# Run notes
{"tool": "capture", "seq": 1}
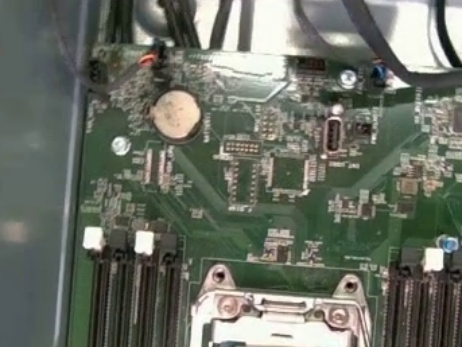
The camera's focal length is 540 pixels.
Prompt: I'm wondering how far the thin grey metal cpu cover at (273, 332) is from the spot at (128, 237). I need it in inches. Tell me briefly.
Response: roughly 2.8 in

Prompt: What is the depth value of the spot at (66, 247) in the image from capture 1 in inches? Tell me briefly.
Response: 8.8 in, roughly.

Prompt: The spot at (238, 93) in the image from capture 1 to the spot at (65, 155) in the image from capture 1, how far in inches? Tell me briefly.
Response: Approximately 3.0 in.

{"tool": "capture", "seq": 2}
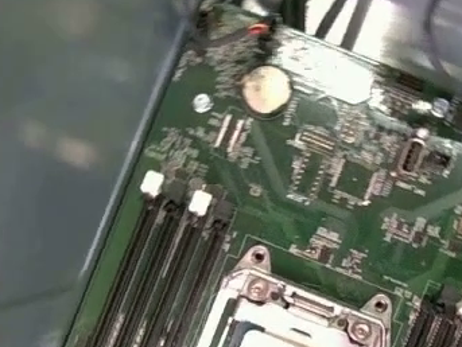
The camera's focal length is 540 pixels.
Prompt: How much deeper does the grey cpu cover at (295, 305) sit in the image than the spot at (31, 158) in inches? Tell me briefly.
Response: Roughly 2.8 in farther from the camera.

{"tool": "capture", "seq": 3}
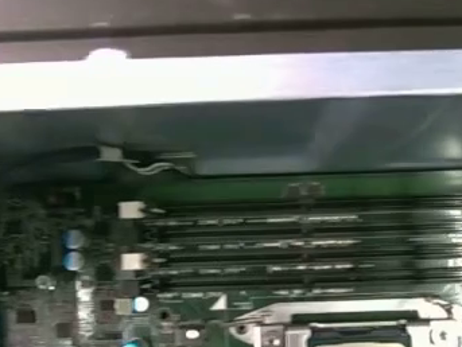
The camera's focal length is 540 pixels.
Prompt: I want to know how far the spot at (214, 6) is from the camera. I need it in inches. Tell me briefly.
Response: The spot at (214, 6) sits about 3.1 in away.

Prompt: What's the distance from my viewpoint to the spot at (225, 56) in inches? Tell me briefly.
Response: 3.1 in from the camera.

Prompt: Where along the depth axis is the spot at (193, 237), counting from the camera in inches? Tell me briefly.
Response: Around 8.7 in.

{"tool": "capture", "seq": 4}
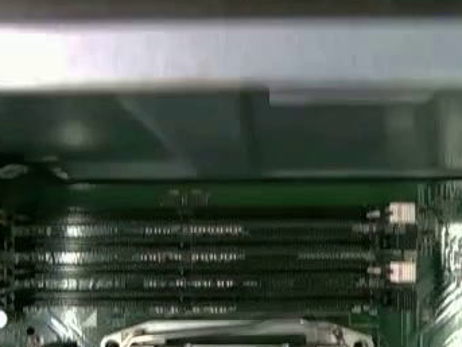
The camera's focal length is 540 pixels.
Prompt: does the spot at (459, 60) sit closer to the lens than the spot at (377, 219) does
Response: yes

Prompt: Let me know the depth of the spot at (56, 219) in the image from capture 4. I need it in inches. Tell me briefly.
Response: Estimated at 8.1 in.

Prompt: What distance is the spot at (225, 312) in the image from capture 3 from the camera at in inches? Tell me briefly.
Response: 8.6 in.

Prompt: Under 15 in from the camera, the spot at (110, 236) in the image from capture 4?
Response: yes

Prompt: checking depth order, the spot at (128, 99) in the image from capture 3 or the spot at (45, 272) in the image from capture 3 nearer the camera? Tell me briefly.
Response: That's the spot at (128, 99) in the image from capture 3.

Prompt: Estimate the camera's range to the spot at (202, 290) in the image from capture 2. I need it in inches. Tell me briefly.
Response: Roughly 8.7 in from the viewpoint.

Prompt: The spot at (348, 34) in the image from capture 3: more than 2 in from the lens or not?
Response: yes

